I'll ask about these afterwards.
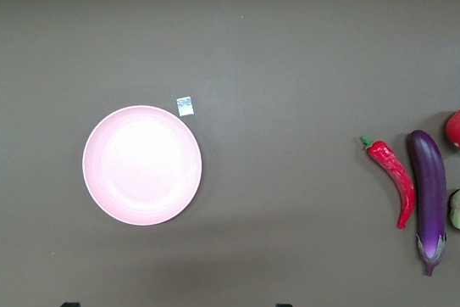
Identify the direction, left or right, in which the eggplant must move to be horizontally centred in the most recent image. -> left
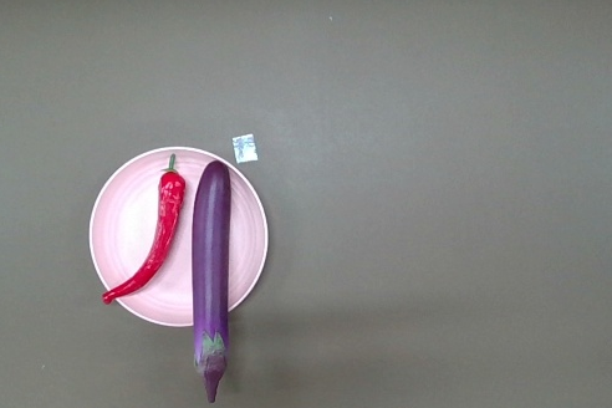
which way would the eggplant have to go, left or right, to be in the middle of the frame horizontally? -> right
